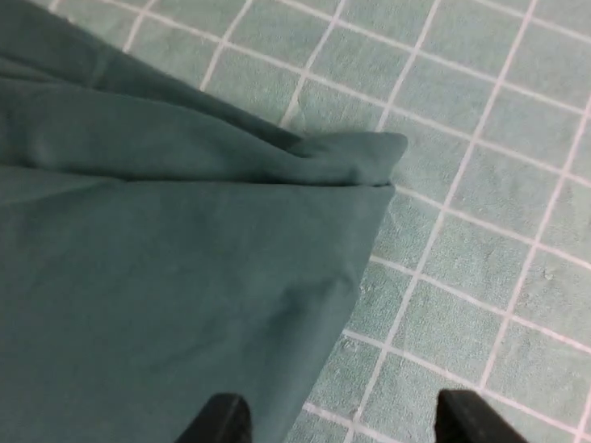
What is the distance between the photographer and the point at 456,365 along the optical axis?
33.9 centimetres

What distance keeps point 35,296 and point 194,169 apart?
3.60 inches

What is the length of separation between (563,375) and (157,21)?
0.919 ft

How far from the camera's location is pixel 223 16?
40.9 centimetres

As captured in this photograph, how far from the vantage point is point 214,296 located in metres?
0.332

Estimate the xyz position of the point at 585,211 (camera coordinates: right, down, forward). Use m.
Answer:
(0.145, -0.005, 0.364)

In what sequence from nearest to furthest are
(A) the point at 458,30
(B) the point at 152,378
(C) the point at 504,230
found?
(B) the point at 152,378, (C) the point at 504,230, (A) the point at 458,30

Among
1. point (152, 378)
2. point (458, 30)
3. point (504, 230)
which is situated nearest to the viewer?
point (152, 378)

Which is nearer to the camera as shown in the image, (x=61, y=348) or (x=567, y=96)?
(x=61, y=348)

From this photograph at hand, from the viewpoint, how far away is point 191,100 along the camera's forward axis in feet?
1.274

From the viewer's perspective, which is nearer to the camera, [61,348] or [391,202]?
[61,348]

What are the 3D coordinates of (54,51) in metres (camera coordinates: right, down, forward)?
(-0.128, -0.091, 0.401)

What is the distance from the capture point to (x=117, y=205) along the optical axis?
340 mm

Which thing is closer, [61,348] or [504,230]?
[61,348]

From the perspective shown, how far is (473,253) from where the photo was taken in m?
0.358

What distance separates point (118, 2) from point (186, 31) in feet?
0.142

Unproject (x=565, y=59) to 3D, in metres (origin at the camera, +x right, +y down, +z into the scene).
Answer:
(0.145, -0.087, 0.394)

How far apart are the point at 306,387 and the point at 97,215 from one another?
0.409ft

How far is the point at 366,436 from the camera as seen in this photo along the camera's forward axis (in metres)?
0.328

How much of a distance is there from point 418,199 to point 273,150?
81mm

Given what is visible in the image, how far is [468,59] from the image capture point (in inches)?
15.57

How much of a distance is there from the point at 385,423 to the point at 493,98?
17.9cm

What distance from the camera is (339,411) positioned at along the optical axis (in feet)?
1.094
